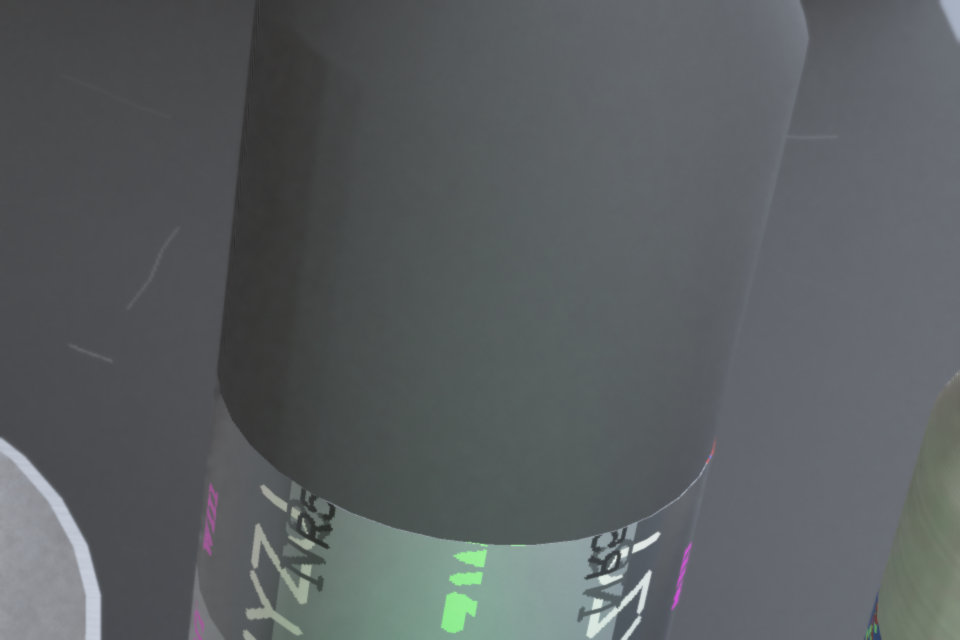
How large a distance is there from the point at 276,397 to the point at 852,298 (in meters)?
0.395

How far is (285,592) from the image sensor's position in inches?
17.65

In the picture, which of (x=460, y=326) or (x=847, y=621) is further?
(x=847, y=621)

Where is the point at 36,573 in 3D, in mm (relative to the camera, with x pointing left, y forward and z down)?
(96, 577, 55)

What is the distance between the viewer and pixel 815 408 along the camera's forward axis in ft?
2.456

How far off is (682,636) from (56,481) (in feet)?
0.534

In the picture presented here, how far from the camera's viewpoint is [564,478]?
0.425 metres

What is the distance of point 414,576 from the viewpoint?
43.4 cm

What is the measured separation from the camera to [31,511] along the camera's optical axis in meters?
0.582

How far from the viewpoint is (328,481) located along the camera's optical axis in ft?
1.414

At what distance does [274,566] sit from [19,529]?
152mm

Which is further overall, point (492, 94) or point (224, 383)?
point (224, 383)

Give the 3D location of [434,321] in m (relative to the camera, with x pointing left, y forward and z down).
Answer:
(0.007, 0.407, 0.000)

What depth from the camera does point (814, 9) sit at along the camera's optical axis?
0.956 metres

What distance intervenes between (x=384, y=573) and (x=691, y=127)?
0.094m

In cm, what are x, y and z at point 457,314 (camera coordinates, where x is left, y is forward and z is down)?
(0.3, 40.5, -0.1)

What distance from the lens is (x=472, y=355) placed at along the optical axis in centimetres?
40.9

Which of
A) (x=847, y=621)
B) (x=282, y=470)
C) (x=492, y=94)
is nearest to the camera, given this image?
(x=492, y=94)

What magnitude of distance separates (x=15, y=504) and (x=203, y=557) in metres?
0.124

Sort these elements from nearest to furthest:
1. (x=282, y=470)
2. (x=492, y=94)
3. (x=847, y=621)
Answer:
1. (x=492, y=94)
2. (x=282, y=470)
3. (x=847, y=621)

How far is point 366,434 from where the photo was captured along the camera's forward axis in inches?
16.62

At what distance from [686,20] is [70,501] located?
321mm
